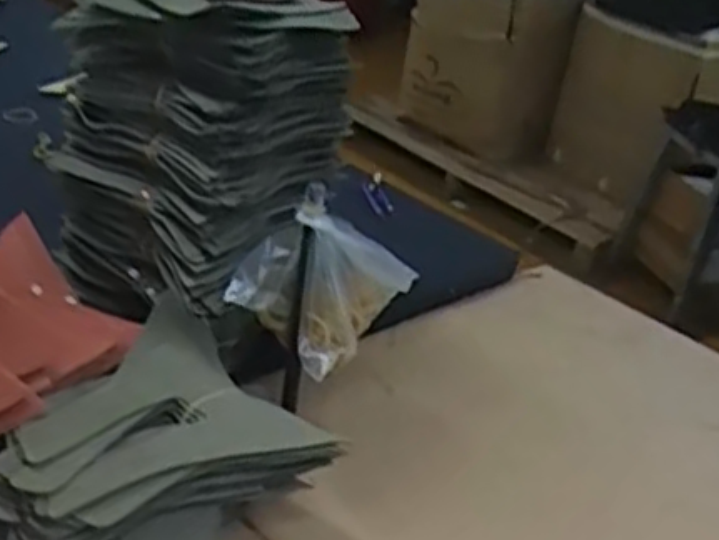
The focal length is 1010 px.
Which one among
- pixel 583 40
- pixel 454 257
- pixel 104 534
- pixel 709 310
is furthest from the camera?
pixel 583 40

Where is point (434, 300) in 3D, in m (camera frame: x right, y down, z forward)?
(0.073, 0.030, 0.989)

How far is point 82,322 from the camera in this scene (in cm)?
72.7

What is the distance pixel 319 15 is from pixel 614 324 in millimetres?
456

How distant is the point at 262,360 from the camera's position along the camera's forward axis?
0.820 metres

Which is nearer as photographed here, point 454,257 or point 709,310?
point 454,257

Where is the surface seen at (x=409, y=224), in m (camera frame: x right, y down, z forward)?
(0.054, -0.050, 1.101)

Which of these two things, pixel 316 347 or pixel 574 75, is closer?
pixel 316 347

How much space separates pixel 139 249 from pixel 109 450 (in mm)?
191

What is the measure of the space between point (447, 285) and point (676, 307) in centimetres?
151.0

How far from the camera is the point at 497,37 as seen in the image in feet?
9.298

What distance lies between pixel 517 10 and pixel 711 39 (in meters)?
0.517

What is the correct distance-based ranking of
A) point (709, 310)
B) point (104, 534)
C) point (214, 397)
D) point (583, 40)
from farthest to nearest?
1. point (583, 40)
2. point (709, 310)
3. point (214, 397)
4. point (104, 534)

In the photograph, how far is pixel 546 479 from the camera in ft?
2.667

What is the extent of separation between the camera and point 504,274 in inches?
41.19

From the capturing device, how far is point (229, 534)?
0.674 meters

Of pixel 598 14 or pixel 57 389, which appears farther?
pixel 598 14

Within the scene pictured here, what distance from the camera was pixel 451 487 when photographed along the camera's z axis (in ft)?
2.550

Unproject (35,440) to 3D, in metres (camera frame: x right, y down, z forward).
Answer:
(-0.206, 0.109, 0.633)

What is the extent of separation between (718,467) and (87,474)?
0.512m

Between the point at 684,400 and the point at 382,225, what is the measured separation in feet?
1.185

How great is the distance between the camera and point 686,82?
2.615 meters

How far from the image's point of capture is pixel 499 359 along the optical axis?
3.073 feet
